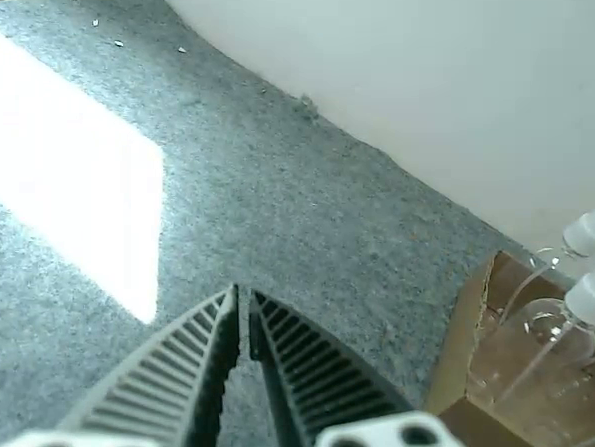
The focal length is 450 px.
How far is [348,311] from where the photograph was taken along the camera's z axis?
34.6cm

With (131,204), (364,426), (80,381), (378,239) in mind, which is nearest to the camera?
(364,426)

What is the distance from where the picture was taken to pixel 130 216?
0.32 m

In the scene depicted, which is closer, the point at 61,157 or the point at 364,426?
the point at 364,426

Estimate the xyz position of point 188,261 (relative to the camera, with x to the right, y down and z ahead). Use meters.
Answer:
(-0.077, 0.027, 0.315)

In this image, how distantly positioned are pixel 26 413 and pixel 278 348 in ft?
0.59

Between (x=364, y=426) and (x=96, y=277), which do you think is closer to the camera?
(x=364, y=426)

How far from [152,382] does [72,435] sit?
0.02m

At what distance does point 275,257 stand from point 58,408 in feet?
0.59

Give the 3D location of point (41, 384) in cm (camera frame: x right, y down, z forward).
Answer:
(-13.0, 8.1, 22.6)

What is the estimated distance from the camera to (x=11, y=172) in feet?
1.00

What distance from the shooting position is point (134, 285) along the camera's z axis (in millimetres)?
282

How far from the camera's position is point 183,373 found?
0.305 feet

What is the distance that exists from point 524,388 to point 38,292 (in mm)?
329

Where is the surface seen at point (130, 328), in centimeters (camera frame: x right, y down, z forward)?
(-9.8, 6.2, 26.3)

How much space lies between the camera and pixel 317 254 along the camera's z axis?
0.38 meters

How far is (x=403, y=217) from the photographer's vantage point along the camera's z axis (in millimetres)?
443

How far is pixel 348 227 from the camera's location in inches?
16.11

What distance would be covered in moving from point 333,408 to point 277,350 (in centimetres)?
2.1

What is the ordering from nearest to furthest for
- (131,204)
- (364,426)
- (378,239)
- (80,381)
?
(364,426)
(80,381)
(131,204)
(378,239)

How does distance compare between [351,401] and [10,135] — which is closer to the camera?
[351,401]

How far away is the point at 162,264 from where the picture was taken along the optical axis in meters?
0.30

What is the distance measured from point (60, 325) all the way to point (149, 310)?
0.05 metres
